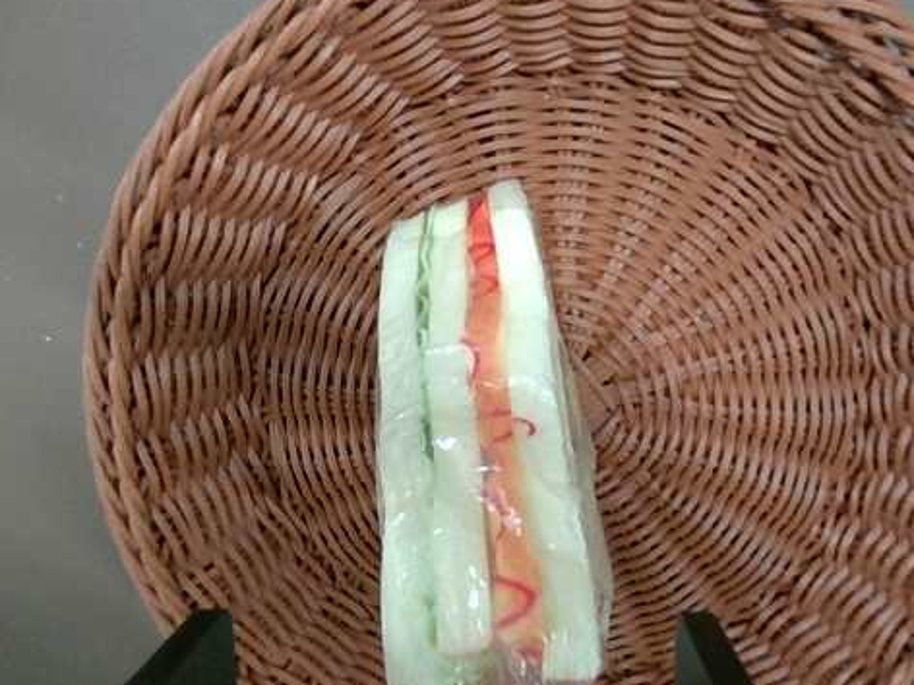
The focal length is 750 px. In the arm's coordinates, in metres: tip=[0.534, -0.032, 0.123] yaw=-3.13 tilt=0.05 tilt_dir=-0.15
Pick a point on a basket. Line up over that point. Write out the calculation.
Basket: at (800, 297)
Spot straight below the gripper: (461, 623)
Offset right in the image ≈ 0.106 m
Offset up in the image ≈ 0.065 m
Image right, in the arm's axes = (cos(yaw), sin(yaw)) = (cos(-3.13), sin(-3.13)) = (-1.000, -0.012)
Image up, in the arm's axes = (-sin(yaw), cos(yaw)) = (0.012, -1.000)
Move = offset right × image right + offset up × image up = 0.106 × (-1.000, -0.012) + 0.065 × (0.012, -1.000) = (-0.105, -0.066) m
Target = tip + move = (0.534, -0.032) + (-0.105, -0.066) = (0.429, -0.098) m
Distance to move = √((-0.105)² + (-0.066)²) = 0.124 m
Lined up already (within 0.02 m)? 0.124 ≥ 0.02, so no
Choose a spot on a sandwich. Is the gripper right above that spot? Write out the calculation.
Sandwich: at (483, 471)
Spot straight below the gripper: (461, 623)
Offset right in the image ≈ 0.003 m
Offset up in the image ≈ 0.028 m
Image right, in the arm's axes = (cos(yaw), sin(yaw)) = (cos(-3.13), sin(-3.13)) = (-1.000, -0.012)
Image up, in the arm's axes = (-sin(yaw), cos(yaw)) = (0.012, -1.000)
Move = offset right × image right + offset up × image up = 0.003 × (-1.000, -0.012) + 0.028 × (0.012, -1.000) = (-0.003, -0.028) m
Target = tip + move = (0.534, -0.032) + (-0.003, -0.028) = (0.531, -0.060) m
Distance to move = √((-0.003)² + (-0.028)²) = 0.028 m
Lined up (within 0.02 m)? 0.028 ≥ 0.02, so no
